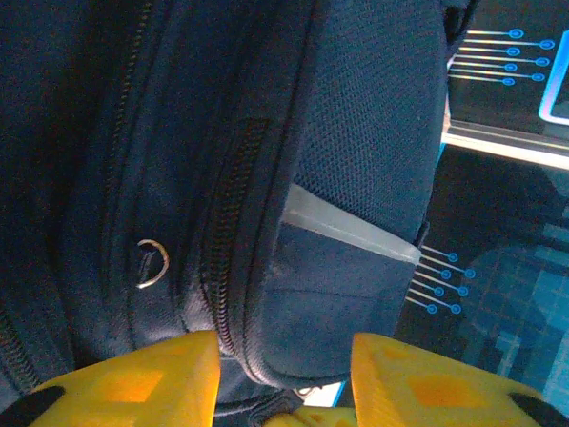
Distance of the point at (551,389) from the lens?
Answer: around 62.1 cm
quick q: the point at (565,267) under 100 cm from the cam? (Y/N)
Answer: Y
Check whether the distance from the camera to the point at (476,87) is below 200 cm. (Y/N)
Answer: Y
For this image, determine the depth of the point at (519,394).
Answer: around 6.3 cm
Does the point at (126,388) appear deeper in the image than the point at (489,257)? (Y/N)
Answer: N
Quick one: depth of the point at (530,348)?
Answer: around 64.9 cm
